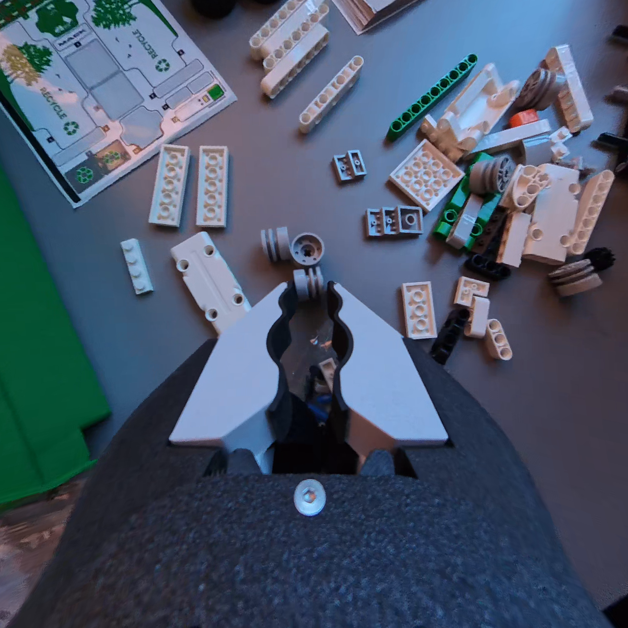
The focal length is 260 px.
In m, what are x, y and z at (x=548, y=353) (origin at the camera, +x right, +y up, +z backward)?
(0.135, -0.023, -0.152)

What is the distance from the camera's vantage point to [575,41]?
0.555 feet

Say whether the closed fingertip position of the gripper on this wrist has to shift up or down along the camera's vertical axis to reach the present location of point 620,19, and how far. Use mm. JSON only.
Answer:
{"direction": "up", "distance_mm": 176}

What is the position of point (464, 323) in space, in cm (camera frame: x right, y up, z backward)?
(8.5, -0.6, -14.8)

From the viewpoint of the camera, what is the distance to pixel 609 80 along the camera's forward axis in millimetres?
167

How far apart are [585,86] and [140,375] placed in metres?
0.32

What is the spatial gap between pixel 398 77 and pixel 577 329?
0.19 meters

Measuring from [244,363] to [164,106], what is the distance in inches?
6.91

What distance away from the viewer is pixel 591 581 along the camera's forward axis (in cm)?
14.1

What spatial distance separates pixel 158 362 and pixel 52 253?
0.09m

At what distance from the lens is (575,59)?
16.8 centimetres

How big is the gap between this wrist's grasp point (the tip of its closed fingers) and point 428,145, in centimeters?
11.0

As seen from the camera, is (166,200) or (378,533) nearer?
(378,533)

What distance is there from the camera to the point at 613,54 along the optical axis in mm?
169

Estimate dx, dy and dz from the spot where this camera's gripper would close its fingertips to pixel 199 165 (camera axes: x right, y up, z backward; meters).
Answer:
(-0.067, 0.072, -0.001)

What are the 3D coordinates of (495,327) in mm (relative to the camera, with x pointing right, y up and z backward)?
(101, -8, -148)

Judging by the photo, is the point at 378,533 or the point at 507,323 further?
the point at 507,323

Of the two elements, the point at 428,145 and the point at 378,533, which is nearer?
the point at 378,533

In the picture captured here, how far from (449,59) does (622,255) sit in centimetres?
16.1

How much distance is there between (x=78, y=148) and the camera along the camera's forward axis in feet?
0.52

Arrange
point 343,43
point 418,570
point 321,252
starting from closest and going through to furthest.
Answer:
point 418,570, point 321,252, point 343,43

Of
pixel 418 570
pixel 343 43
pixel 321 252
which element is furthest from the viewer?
pixel 343 43

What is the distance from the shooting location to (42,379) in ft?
0.37

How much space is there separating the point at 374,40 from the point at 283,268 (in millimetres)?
158

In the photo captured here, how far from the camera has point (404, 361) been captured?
86 millimetres

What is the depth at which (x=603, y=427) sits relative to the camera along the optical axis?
149mm

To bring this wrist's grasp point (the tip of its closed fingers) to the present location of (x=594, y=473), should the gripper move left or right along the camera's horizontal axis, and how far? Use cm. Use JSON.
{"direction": "right", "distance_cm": 15.6}
